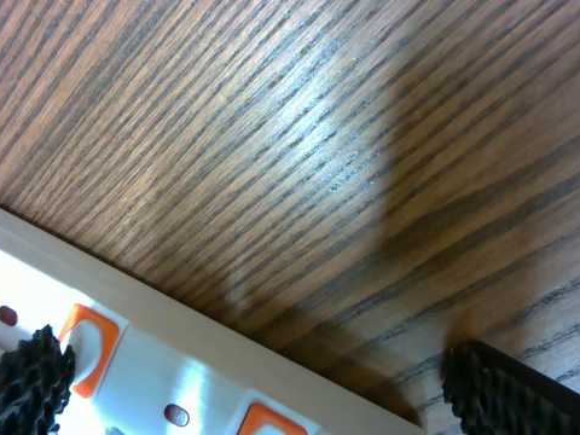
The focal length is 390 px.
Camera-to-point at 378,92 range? around 8.8cm
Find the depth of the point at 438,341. around 10.0cm
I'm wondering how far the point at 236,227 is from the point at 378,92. around 4.9cm
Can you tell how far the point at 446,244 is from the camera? around 9.4cm
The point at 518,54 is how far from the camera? around 8.0cm
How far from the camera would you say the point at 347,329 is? around 10.5cm
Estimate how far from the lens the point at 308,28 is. around 8.9cm
